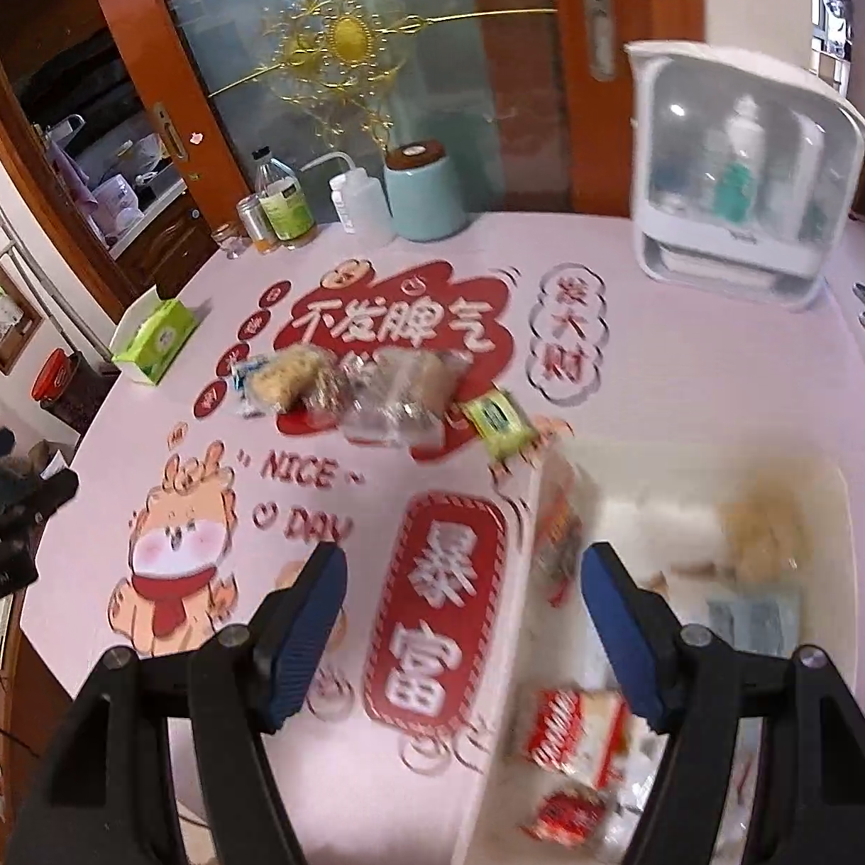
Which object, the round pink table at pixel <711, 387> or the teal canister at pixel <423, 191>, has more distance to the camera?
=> The teal canister.
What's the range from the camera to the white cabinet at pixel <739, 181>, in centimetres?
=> 33.5 centimetres.
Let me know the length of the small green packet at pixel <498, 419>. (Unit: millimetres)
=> 65 millimetres.
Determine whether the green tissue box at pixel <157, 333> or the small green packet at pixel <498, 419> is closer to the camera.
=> The small green packet.
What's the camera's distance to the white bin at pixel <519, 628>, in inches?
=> 9.2 inches.
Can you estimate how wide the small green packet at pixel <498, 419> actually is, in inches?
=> 1.8 inches.
